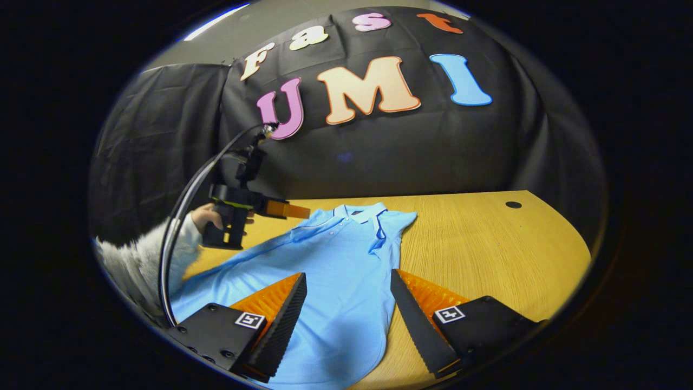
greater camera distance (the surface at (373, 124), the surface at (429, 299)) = the surface at (373, 124)
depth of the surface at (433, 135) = 506 millimetres
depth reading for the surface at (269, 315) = 70 millimetres
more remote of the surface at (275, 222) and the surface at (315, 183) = the surface at (315, 183)
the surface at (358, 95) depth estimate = 549 millimetres
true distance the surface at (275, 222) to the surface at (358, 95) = 620 millimetres
